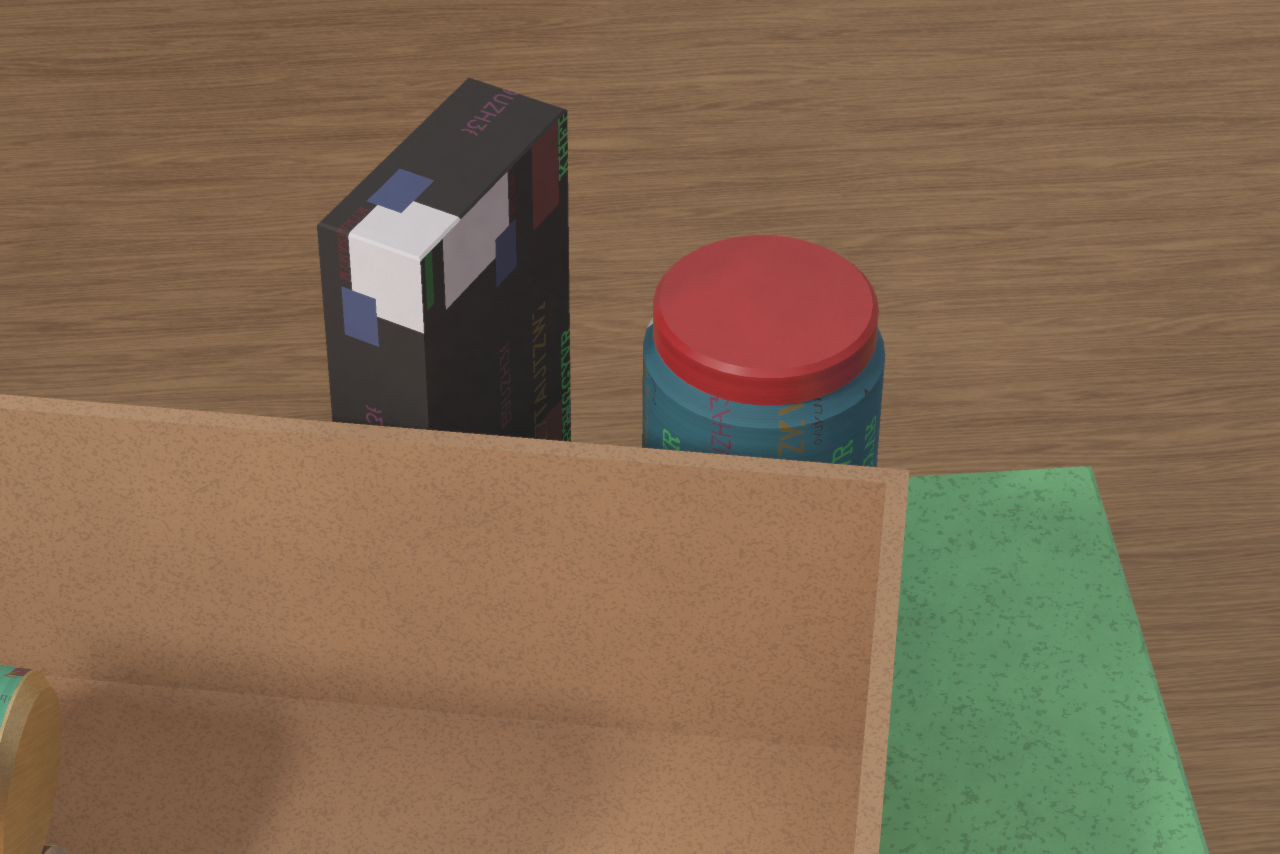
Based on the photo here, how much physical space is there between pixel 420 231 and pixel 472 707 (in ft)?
0.58

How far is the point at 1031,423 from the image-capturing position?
2061 mm

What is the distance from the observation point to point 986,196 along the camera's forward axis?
2249 mm

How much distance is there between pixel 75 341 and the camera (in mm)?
2119

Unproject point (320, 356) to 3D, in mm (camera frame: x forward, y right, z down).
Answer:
(2109, -218, -48)

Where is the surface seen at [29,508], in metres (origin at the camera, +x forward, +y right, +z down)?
(0.973, -0.192, 0.026)

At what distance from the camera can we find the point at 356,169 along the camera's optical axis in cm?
226.9

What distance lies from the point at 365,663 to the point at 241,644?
41 millimetres

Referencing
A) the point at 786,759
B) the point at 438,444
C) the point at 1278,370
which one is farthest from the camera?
the point at 1278,370

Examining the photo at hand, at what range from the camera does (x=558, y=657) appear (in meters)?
0.99

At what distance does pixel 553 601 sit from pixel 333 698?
9.1cm

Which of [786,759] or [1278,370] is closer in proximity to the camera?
[786,759]

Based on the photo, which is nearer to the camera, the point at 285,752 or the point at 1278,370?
the point at 285,752

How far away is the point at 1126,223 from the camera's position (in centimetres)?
222.6

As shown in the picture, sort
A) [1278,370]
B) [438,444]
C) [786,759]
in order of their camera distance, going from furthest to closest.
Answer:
[1278,370] > [786,759] > [438,444]

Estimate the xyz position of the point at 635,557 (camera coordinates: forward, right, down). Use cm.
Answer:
(95.5, -0.1, 4.0)

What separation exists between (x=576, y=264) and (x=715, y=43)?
0.29 metres

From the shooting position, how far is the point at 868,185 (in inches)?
88.91

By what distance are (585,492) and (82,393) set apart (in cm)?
119.4

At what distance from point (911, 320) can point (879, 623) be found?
1.28 m

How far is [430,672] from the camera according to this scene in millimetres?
1000

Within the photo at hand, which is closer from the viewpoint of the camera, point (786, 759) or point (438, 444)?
point (438, 444)

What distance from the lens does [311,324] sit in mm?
2135
